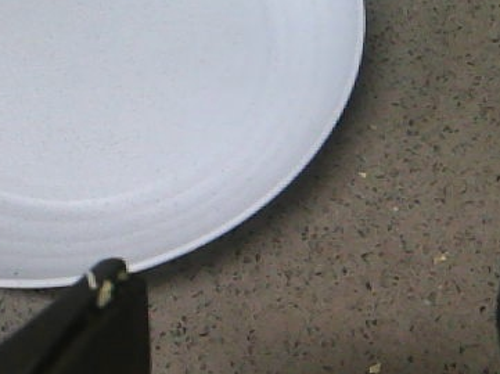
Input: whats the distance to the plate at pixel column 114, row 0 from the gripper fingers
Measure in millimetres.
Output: 223
